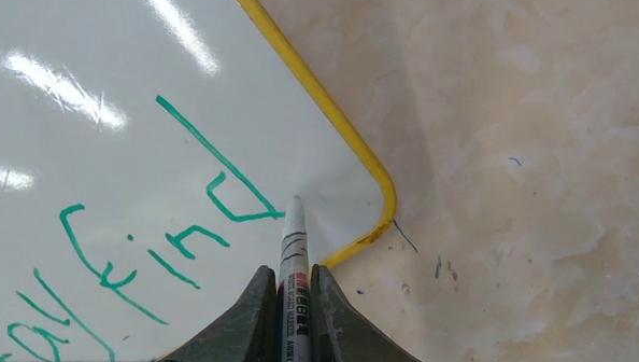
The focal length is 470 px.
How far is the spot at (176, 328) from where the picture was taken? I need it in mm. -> about 254 mm
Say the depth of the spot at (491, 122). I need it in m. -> about 0.247 m
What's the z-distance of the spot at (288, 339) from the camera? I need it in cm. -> about 10.9 cm
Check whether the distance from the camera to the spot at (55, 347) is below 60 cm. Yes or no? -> yes
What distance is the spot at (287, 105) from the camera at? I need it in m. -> about 0.194 m
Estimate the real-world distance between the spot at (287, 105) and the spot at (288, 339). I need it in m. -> about 0.110 m
